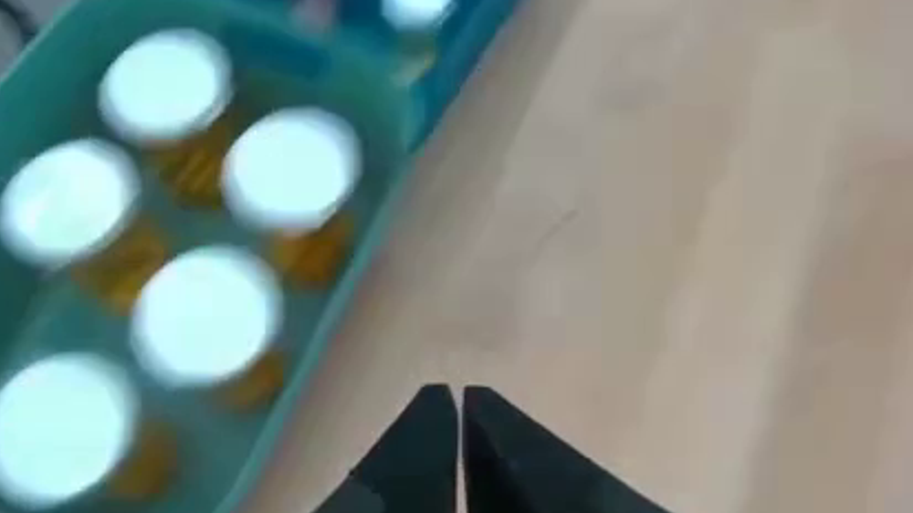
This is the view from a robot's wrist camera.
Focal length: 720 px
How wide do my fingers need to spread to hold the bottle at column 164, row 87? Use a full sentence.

A gripper closing on the bottle at column 164, row 87 needs an opening of about 47 millimetres.

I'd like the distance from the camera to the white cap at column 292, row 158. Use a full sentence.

The z-distance from the camera to the white cap at column 292, row 158 is 253 millimetres.

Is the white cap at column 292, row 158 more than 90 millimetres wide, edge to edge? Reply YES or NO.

NO

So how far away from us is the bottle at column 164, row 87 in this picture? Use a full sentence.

The range from the camera to the bottle at column 164, row 87 is 266 millimetres.

